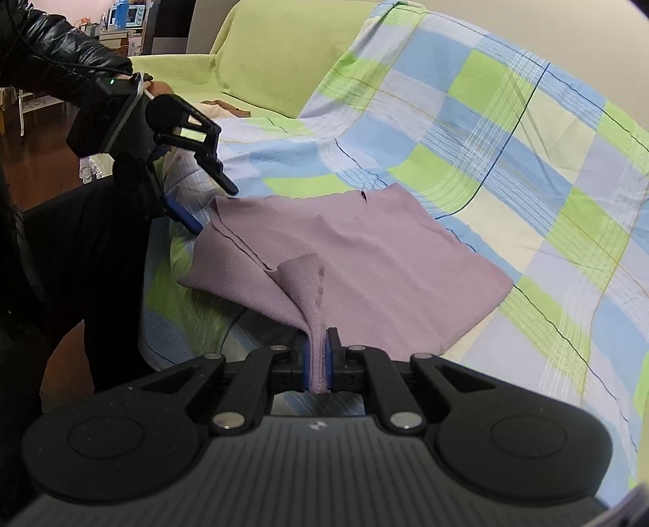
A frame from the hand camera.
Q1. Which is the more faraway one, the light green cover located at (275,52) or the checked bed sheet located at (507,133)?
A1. The light green cover, it's more distant.

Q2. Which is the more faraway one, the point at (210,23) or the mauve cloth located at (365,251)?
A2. The point at (210,23), it's more distant.

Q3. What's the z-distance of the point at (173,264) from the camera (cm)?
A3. Roughly 31.5 cm from the viewpoint.

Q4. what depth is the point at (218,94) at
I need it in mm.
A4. Looks like 1117 mm.

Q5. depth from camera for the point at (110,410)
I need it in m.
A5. Its depth is about 0.051 m.

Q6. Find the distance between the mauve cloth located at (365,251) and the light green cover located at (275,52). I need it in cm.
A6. 95.2 cm or so.

